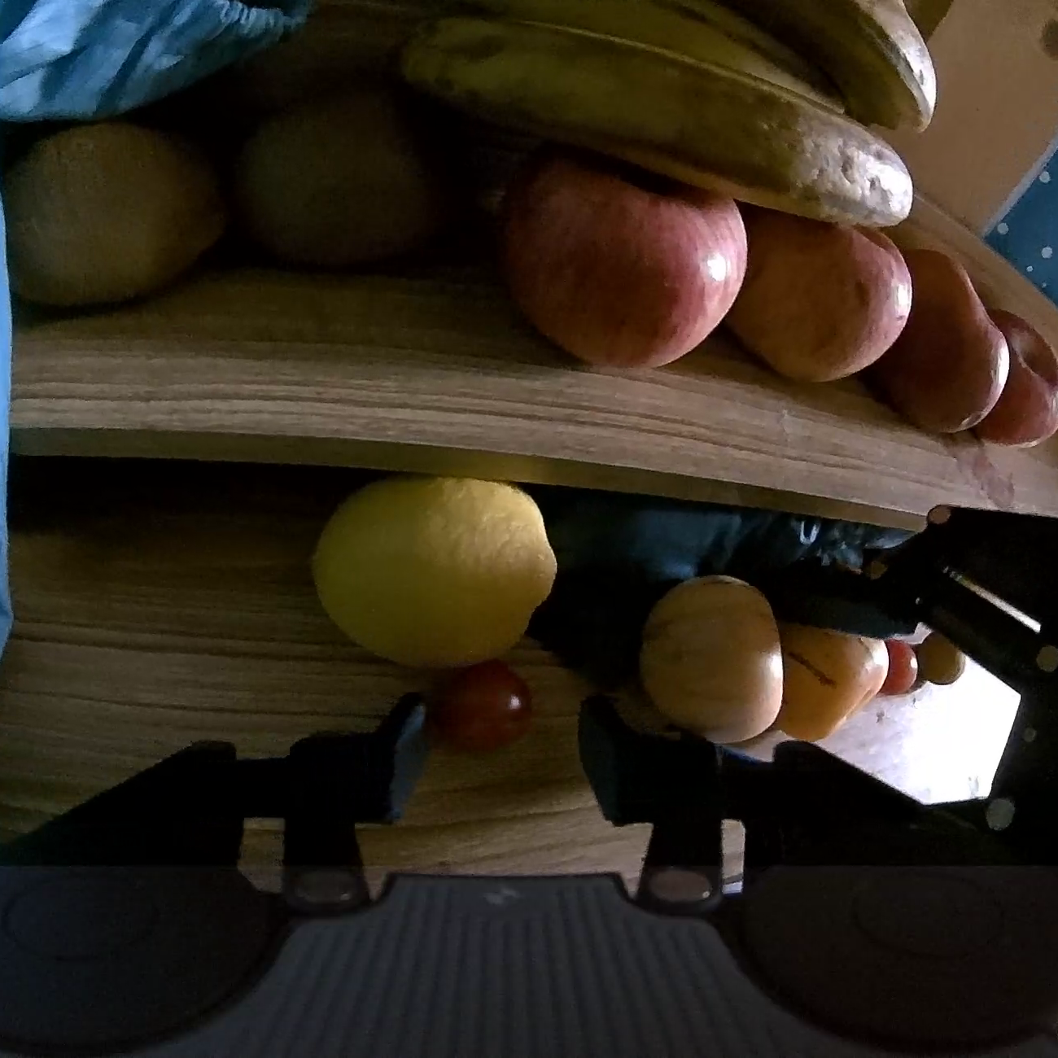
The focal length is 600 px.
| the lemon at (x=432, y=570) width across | 6.2 centimeters |
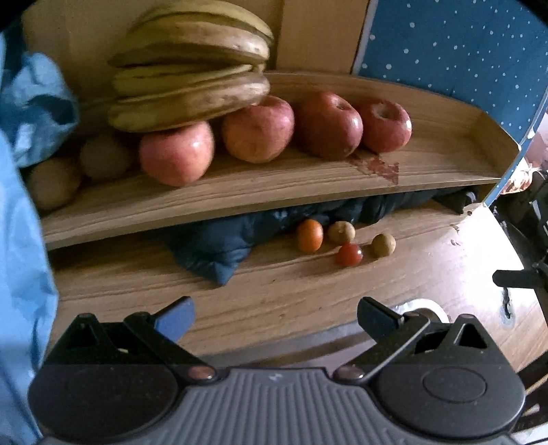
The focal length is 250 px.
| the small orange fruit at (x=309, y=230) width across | 2.6 centimeters |
